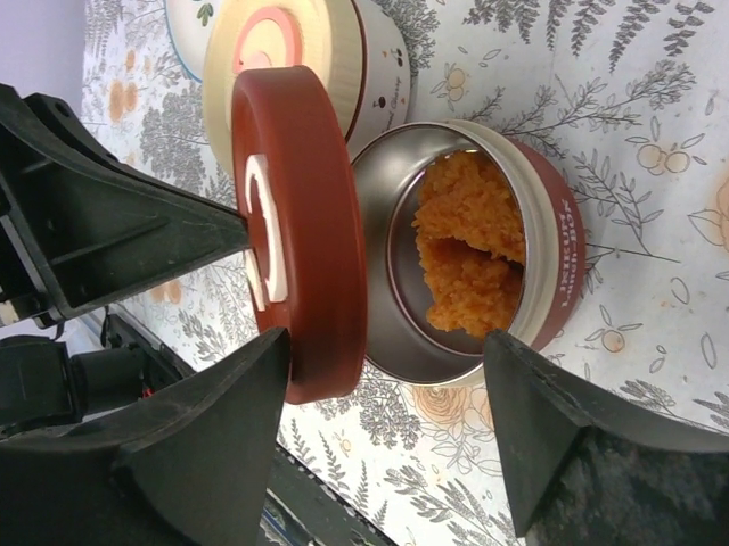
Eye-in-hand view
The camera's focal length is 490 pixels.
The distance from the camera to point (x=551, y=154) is 21.8 cm.
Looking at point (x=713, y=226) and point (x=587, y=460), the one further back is point (x=713, y=226).
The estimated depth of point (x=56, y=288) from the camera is 20.6 cm.
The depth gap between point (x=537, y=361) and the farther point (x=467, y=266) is 9.6 cm.
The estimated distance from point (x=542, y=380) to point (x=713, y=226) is 12.9 cm.
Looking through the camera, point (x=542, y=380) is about 9.7 cm away.
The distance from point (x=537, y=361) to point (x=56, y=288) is 19.2 cm.
